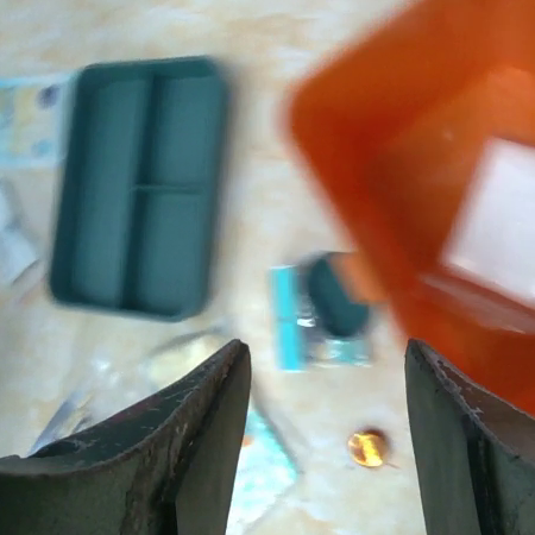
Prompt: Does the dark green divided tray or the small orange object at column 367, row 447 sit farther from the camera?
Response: dark green divided tray

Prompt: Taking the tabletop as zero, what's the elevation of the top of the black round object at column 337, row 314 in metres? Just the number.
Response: 0.11

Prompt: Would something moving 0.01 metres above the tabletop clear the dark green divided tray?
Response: No.

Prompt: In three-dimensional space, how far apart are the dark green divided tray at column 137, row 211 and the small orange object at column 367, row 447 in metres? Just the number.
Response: 0.27

